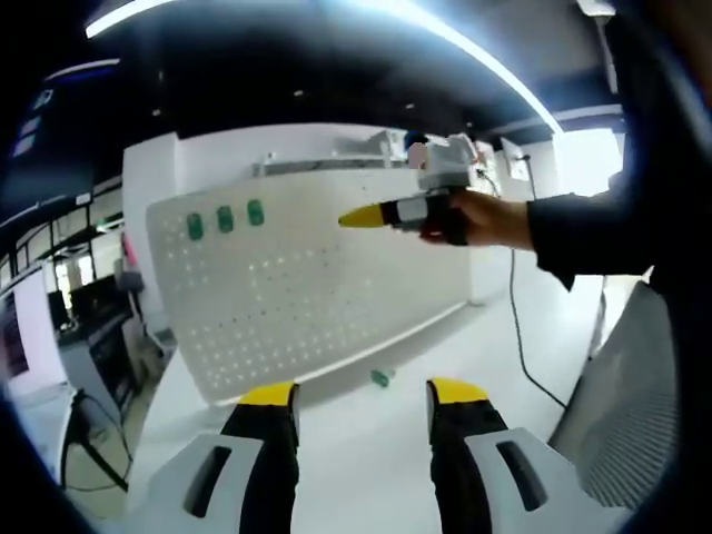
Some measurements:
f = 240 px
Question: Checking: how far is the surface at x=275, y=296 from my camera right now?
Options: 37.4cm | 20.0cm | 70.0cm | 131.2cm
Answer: 37.4cm

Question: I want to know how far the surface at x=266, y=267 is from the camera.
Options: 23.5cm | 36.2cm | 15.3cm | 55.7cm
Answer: 36.2cm

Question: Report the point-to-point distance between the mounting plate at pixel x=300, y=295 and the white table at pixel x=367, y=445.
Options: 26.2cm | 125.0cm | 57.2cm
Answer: 26.2cm

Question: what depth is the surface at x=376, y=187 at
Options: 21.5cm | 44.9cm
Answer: 44.9cm

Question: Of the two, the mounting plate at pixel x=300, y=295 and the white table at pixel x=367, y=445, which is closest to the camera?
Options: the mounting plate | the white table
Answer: the white table

